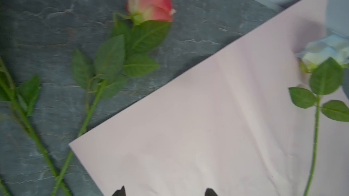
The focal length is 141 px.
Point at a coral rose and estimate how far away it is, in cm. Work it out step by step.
Location: (150, 8)
Opposite edges: (128, 9), (174, 9)
Span in the image = 174 - 128 = 46 px
Actual span: about 6.2 cm
Depth = focal length * actual span / span in the image = 141 * 6.2 / 46 = 19.0 cm
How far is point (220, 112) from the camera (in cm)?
24.8
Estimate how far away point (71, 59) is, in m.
0.20
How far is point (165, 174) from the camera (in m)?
0.23
